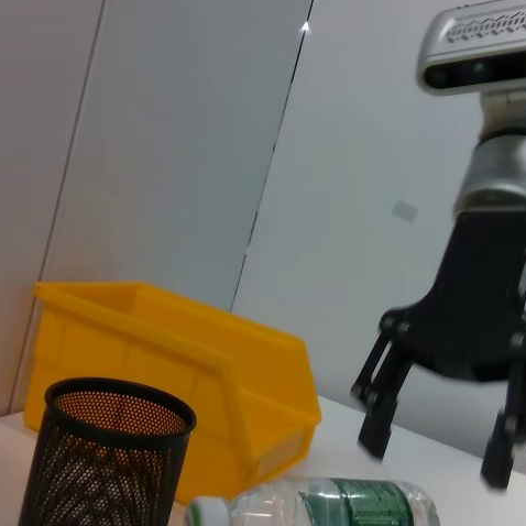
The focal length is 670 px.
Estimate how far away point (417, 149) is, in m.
0.860
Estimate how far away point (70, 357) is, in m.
0.521
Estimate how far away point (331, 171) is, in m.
0.900
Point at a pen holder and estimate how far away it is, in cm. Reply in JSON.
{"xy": [108, 448], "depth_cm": 32.9}
